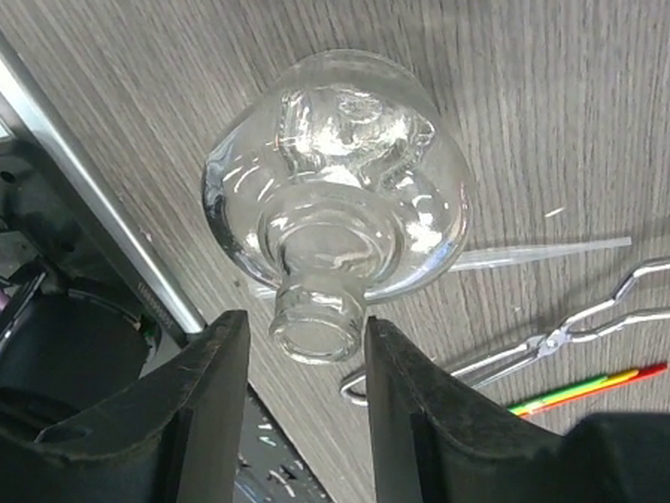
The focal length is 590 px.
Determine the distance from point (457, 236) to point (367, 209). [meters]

0.031

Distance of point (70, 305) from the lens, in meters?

0.260

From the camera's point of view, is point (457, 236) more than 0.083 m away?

yes

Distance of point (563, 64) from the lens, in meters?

0.177

